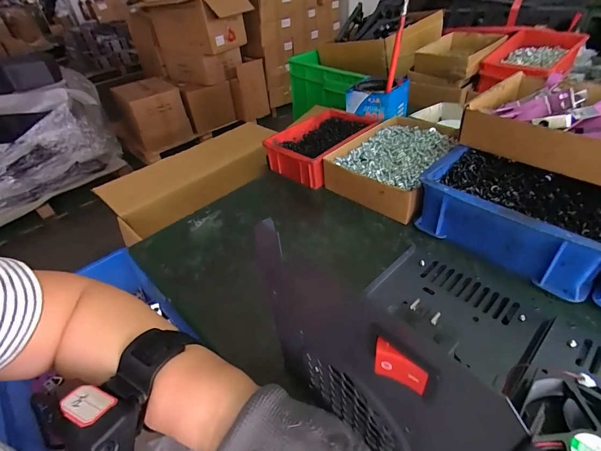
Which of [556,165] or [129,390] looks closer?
[129,390]

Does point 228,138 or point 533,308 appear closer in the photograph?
point 533,308

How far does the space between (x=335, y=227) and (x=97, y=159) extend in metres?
2.239

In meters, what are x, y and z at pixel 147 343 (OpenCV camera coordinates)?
(-0.118, 0.091, 0.250)

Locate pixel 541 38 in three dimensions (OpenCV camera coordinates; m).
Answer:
(0.574, -0.445, 0.776)

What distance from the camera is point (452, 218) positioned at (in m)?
0.411

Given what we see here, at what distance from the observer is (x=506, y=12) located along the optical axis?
0.830 metres

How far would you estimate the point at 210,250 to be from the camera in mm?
467

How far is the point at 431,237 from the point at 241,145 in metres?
0.733

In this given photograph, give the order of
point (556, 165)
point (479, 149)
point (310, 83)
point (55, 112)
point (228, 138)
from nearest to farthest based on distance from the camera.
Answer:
point (556, 165)
point (479, 149)
point (228, 138)
point (310, 83)
point (55, 112)

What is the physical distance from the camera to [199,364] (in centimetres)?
24.2

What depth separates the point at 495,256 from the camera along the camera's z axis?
1.308 ft

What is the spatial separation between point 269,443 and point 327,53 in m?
1.233

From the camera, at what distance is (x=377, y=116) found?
64.1 centimetres

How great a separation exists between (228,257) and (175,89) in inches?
94.18

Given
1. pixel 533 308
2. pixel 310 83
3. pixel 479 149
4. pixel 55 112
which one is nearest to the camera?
pixel 533 308

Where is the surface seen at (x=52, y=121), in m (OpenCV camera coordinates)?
(-1.495, -0.629, 1.967)

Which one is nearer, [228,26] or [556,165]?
[556,165]

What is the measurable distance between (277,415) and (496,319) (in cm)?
25.1

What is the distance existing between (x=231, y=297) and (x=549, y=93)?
1.744 feet

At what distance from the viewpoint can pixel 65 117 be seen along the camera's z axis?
1.985 m

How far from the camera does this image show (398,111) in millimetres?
666

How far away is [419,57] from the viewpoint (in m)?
0.776
